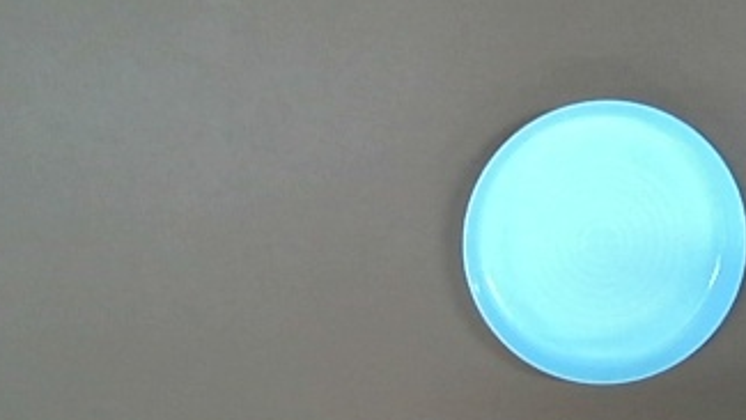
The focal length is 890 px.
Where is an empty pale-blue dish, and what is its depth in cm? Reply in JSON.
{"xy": [607, 244], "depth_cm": 59.5}
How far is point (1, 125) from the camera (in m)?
0.59
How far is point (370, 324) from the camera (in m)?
0.61
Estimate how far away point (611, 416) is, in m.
0.61
